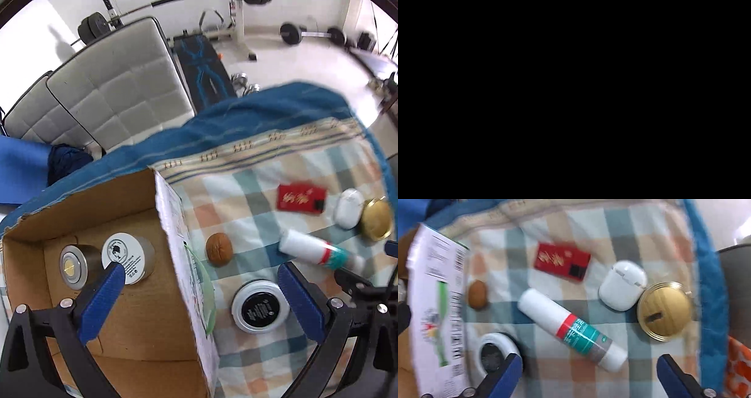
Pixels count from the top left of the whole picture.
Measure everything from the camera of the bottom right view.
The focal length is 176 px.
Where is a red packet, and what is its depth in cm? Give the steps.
Location: (561, 261)
Opposite edges: (556, 276), (566, 245)
Size in the image = √((566 − 556)² + (276 − 245)²) = 33 px
Real size ≈ 3.8 cm
Distance = focal length × real size ÷ size in the image = 176 × 3.8 ÷ 33 = 20.3 cm
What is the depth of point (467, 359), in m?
0.214
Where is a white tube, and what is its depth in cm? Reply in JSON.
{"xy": [572, 330], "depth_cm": 18.6}
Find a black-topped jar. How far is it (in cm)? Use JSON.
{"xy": [496, 353], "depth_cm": 19.2}
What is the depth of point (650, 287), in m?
0.173
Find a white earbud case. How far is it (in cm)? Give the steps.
Location: (623, 285)
Opposite edges: (609, 307), (636, 264)
Size in the image = √((636 − 609)² + (307 − 264)²) = 51 px
Real size ≈ 5.4 cm
Distance = focal length × real size ÷ size in the image = 176 × 5.4 ÷ 51 = 18.6 cm
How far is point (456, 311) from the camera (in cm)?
20.4
